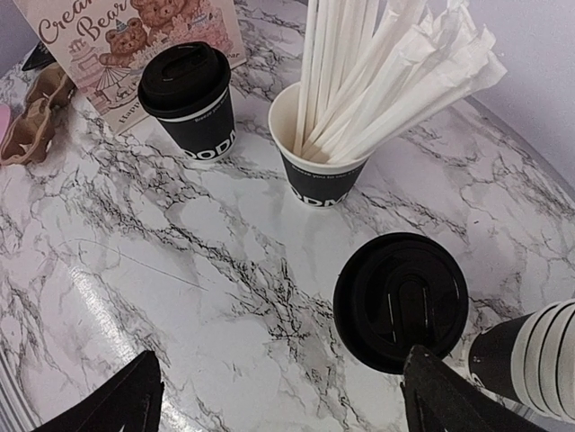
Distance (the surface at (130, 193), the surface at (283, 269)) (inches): 7.9
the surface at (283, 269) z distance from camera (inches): 11.6
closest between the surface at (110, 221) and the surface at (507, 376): surface at (507, 376)
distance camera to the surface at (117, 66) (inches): 11.4
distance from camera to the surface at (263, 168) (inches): 13.3
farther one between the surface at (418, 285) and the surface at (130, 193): surface at (130, 193)
